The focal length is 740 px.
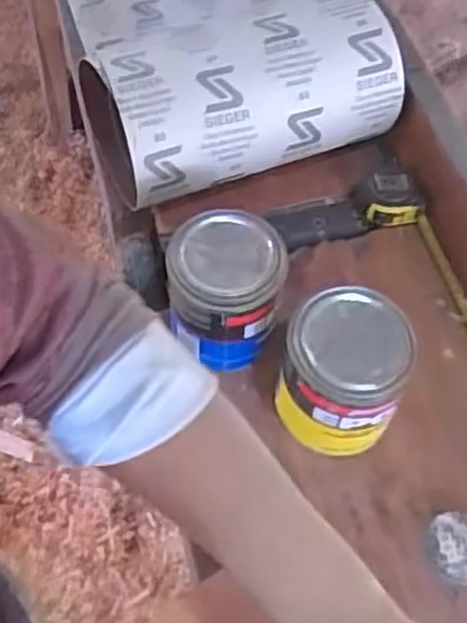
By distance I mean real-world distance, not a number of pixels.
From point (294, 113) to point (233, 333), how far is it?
24.2 centimetres

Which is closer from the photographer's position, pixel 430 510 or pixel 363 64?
pixel 430 510

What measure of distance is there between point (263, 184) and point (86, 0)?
1.262 feet

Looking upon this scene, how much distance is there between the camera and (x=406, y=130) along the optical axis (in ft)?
2.65

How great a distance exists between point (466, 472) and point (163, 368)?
406mm

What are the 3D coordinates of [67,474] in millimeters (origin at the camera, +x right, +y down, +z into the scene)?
(-284, 273, 1295)

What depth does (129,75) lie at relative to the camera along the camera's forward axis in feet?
2.31

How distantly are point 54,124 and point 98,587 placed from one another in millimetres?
966

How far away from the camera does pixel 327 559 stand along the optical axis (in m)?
0.39

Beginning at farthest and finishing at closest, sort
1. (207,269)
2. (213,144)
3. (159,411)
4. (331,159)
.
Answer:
(331,159) → (213,144) → (207,269) → (159,411)

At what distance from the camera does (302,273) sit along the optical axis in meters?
0.78

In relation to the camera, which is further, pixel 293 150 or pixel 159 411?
pixel 293 150

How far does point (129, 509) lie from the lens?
1.23 m

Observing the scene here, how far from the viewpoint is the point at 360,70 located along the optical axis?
2.470ft

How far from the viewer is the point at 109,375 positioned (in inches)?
14.84

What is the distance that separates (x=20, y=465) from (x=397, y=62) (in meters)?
0.94

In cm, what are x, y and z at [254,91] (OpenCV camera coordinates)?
(2.2, -22.2, 72.7)

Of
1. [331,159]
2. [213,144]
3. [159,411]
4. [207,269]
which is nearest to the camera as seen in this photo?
[159,411]

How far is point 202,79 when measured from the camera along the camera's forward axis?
709 mm

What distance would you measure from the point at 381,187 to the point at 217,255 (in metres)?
0.23

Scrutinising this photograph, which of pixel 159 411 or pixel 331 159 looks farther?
pixel 331 159

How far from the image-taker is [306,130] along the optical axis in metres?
0.76

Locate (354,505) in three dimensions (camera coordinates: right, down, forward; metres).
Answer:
(0.103, 0.164, 0.675)
